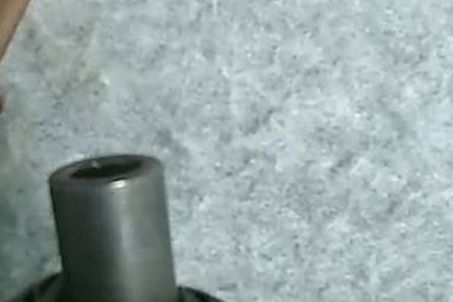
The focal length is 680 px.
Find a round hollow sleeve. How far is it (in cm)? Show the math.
Position in the image: (121, 290)
Opposite edges: (63, 280), (173, 265)
Size in pixels = √((173 - 63)² + (280 - 265)²) = 111 px
Actual size ≈ 1.8 cm
Depth = focal length × actual size / size in pixels = 680 × 1.8 / 111 = 11.0 cm
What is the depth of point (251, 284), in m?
0.179
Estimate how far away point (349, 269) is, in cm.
18.8
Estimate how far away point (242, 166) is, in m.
0.194
